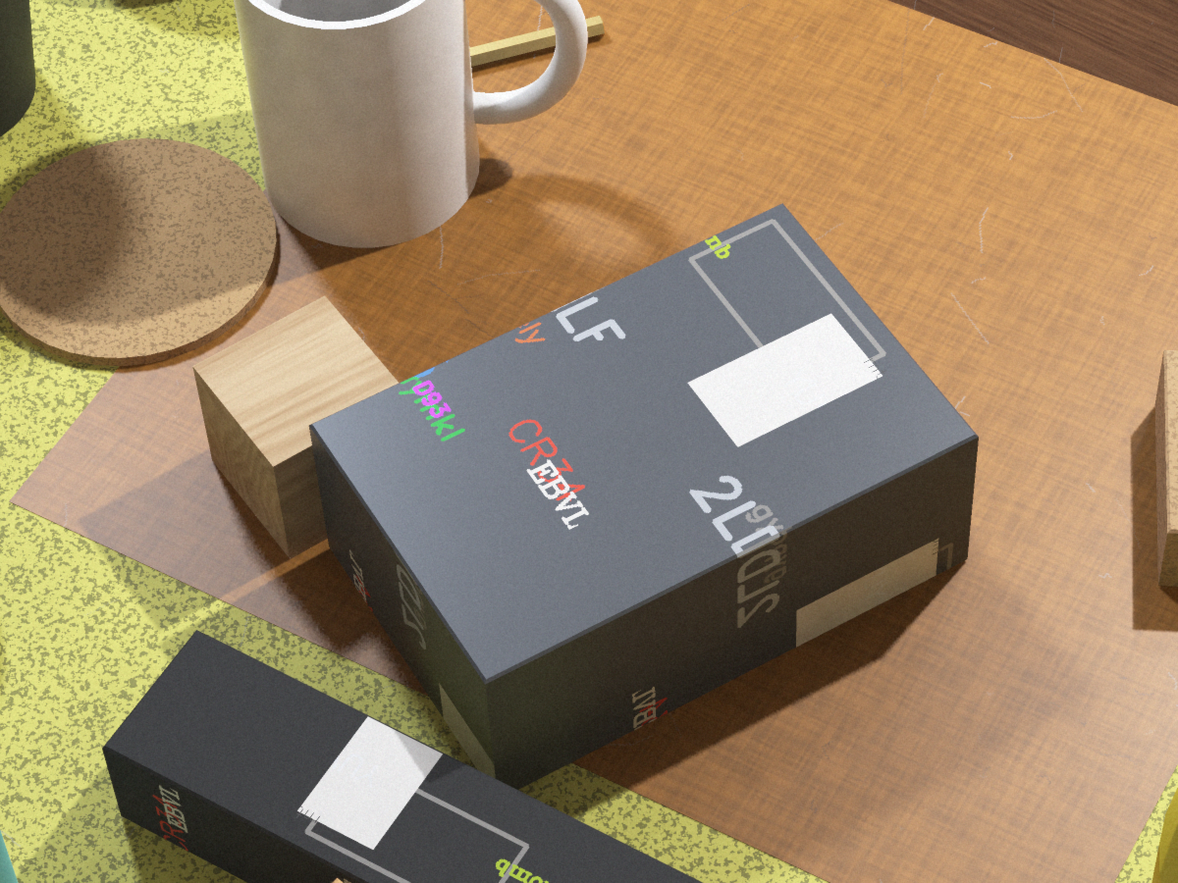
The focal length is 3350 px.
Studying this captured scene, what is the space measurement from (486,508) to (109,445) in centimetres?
15.1

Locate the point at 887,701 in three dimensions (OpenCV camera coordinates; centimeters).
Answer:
(8.4, 7.4, 94.5)

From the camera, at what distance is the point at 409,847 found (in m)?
0.880

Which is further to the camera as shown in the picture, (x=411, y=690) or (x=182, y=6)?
(x=182, y=6)

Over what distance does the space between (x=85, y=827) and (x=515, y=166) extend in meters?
0.270

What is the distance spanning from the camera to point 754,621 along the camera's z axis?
0.934 m

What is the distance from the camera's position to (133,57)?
3.643 ft

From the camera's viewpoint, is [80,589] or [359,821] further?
[80,589]

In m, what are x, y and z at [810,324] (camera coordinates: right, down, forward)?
(0.063, -0.033, 0.953)

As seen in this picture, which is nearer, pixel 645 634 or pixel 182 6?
pixel 645 634

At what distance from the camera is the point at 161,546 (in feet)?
3.239

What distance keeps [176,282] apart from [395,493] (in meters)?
0.158

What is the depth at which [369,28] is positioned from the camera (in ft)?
3.214

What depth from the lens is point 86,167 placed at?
1075 millimetres

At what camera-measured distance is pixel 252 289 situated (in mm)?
1041

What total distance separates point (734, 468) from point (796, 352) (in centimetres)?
4.5

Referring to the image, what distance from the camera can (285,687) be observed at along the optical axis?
91.2cm
